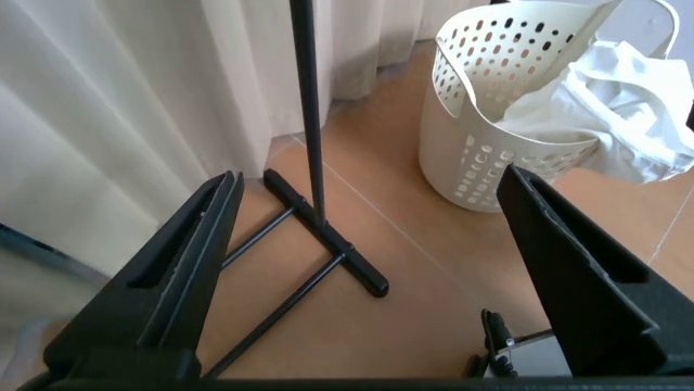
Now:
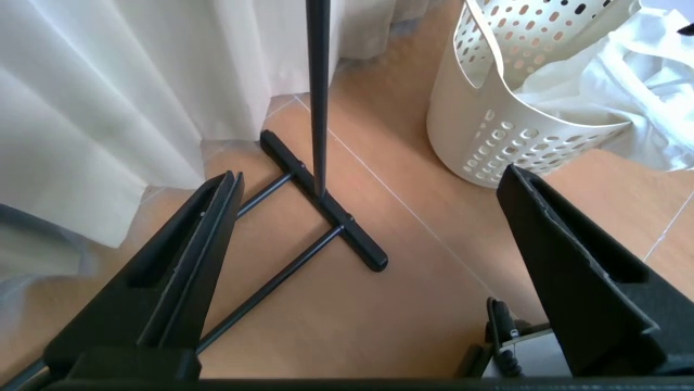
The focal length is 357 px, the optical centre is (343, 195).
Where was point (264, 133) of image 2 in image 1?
[266, 171]
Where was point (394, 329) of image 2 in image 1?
[398, 354]
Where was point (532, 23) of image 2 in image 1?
[507, 60]
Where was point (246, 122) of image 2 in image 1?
[249, 159]
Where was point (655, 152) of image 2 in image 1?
[626, 166]
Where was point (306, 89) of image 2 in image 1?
[301, 128]
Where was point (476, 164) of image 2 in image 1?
[466, 189]
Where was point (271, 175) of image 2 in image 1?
[274, 210]
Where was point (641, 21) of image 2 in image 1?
[596, 52]
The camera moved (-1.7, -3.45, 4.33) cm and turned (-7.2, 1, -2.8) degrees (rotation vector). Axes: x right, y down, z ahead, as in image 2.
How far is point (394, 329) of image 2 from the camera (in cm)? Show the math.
In image 1: (398, 354)
Lens distortion: small
Corrected for the turn = (398, 354) rotated by (7.2, -1, 2.8) degrees = (383, 305)
Parallax in y = 305 − 329 = -24 px
Pixels from centre = 305 − 195 = 110 px
Depth = (focal length × move down − pixels from centre × move ahead) / parallax = (357 × (-3.45) − 110 × 4.33) / (-24) = (-1231.65 − 476.3) / (-24) = -1707.95 / (-24) = 71.2 cm
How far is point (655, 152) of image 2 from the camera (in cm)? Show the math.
In image 1: (626, 166)
Lens distortion: small
Corrected for the turn = (626, 166) rotated by (7.2, -1, 2.8) degrees = (622, 135)
Parallax in x = 622 − 655 = -33 px
Pixels from centre = 622 − 343 = 279 px
Depth = (focal length × move right − pixels from centre × move ahead) / parallax = (357 × (-1.7) − 279 × 4.33) / (-33) = (-606.9 − 1208.07) / (-33) = -1814.97 / (-33) = 55.0 cm
